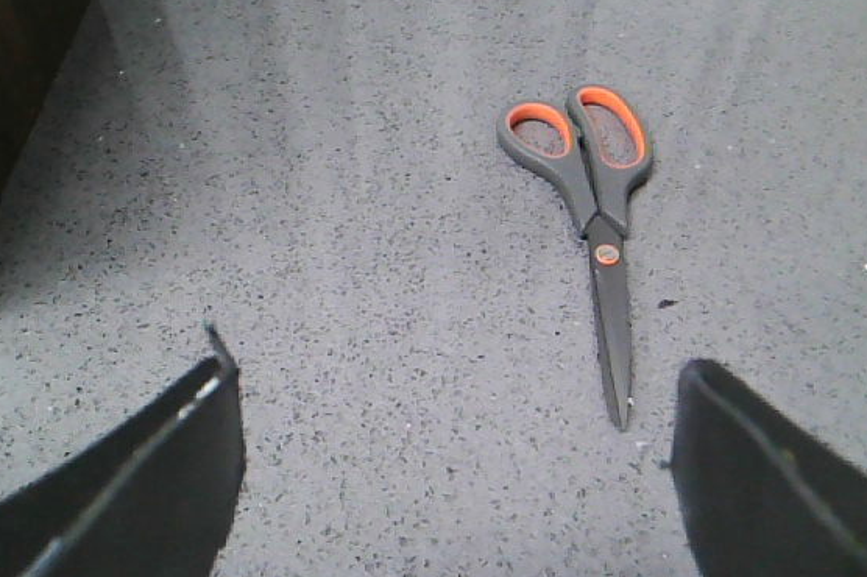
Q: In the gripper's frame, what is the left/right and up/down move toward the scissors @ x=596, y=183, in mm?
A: 66 to the right and 52 down
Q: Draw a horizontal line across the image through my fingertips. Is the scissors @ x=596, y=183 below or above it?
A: above
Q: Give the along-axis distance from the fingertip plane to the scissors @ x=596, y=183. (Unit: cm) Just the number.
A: 25.4
